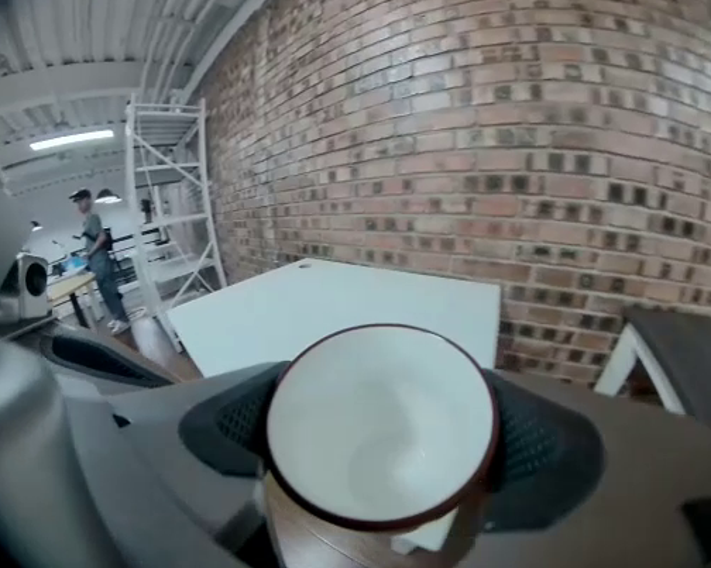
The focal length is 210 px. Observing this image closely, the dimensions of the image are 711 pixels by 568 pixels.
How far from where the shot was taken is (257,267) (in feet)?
4.430

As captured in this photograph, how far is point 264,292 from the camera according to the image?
2.119 feet

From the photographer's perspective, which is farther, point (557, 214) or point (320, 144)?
point (320, 144)

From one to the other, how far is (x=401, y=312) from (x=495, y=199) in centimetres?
38.6

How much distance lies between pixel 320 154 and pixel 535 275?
0.846m

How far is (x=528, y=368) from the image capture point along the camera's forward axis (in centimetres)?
54.9

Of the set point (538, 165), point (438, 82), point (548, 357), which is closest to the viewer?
point (538, 165)

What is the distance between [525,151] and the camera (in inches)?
14.33

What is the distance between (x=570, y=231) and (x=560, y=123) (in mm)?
275

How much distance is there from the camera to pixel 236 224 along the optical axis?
4.495 ft

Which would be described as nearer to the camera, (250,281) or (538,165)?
(538,165)

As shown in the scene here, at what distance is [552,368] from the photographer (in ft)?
1.636

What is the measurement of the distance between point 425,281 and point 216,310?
23.92 inches

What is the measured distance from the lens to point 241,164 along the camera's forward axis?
1.115 meters

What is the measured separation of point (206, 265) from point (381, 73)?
1867 millimetres

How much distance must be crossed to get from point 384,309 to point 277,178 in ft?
2.816

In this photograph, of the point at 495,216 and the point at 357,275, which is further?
the point at 357,275

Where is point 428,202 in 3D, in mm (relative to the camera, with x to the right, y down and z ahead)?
(212, -241, 574)

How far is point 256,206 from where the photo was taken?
1.140 meters

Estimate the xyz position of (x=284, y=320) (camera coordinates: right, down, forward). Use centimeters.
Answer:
(-16.5, 8.5, 48.7)

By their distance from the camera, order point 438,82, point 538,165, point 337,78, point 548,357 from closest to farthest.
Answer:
point 538,165 → point 438,82 → point 548,357 → point 337,78

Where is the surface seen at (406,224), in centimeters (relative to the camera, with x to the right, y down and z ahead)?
(16.2, -18.8, 64.2)

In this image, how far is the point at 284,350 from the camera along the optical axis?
389 mm
